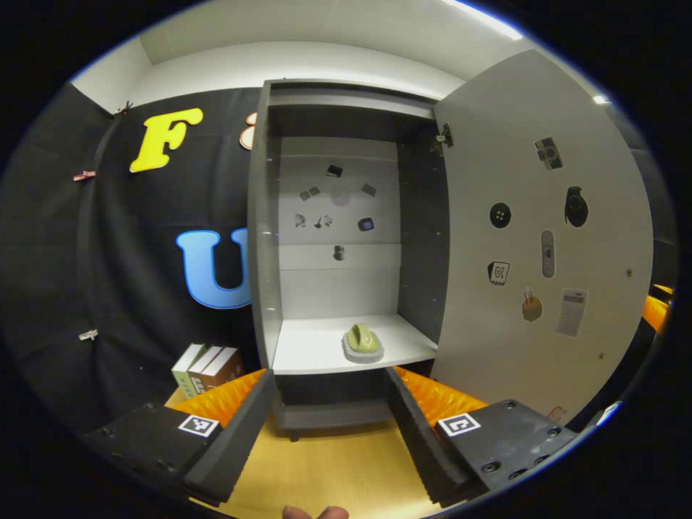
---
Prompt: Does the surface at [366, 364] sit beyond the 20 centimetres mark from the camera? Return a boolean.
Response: True

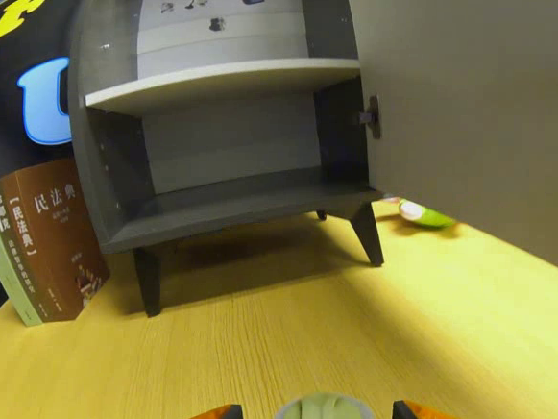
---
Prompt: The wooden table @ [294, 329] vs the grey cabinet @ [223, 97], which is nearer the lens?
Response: The wooden table

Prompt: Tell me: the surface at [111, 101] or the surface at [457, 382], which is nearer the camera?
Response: The surface at [457, 382]

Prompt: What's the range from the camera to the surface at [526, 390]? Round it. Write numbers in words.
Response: Fifteen centimetres

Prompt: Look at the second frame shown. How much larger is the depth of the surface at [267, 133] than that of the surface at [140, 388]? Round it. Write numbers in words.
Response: Thirty-five centimetres

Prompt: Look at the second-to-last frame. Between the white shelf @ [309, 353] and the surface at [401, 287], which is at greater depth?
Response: The surface at [401, 287]

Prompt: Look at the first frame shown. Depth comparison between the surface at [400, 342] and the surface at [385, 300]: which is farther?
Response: The surface at [385, 300]

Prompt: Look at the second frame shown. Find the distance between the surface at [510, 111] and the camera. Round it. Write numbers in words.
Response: Sixteen centimetres

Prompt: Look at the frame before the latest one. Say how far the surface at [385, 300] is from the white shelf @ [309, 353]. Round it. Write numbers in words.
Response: Thirty-five centimetres

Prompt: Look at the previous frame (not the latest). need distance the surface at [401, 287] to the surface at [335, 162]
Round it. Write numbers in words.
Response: Forty-nine centimetres

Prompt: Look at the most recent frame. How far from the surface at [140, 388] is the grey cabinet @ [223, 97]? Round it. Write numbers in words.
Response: Forty-nine centimetres

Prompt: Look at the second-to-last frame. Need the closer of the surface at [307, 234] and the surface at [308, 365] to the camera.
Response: The surface at [308, 365]

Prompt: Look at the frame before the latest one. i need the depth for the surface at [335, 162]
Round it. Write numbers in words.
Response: Sixty-seven centimetres

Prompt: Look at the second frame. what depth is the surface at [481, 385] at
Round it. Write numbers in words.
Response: Eighteen centimetres

